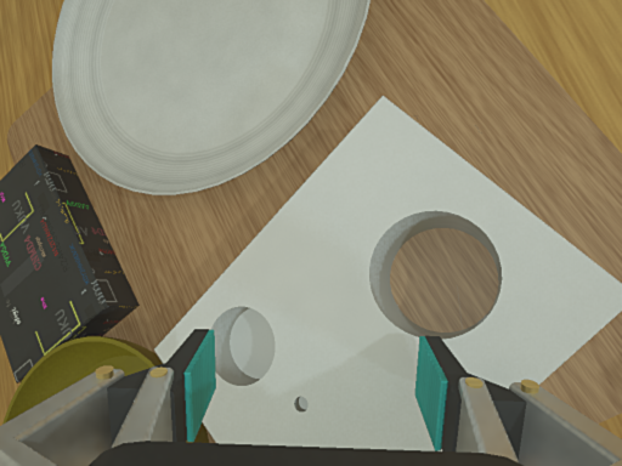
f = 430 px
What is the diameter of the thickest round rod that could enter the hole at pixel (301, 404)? 0.006m
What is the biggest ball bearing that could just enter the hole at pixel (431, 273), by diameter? 0.049m
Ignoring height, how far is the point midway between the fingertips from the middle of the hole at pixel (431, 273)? 0.051m
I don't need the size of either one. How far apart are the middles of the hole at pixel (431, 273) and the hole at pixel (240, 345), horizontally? 0.088m
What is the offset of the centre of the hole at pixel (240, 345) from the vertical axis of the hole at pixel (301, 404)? 0.037m
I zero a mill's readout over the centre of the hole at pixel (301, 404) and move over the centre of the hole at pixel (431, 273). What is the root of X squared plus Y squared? 0.075m
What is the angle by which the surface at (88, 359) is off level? 55 degrees
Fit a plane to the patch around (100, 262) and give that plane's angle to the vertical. 0 degrees
